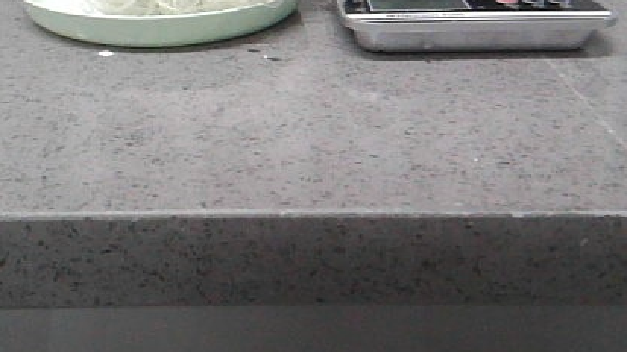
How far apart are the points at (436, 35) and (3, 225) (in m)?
0.228
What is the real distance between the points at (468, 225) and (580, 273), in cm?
4.7
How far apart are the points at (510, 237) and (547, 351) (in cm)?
7.5
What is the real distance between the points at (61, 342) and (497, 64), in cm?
25.2
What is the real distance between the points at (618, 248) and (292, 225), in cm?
11.6
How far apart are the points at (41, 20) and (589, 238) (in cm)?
30.2
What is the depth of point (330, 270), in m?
0.268
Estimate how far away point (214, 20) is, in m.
0.403
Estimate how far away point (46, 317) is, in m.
0.297
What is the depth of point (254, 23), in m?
0.421
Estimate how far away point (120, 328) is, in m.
0.299
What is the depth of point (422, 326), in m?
0.301
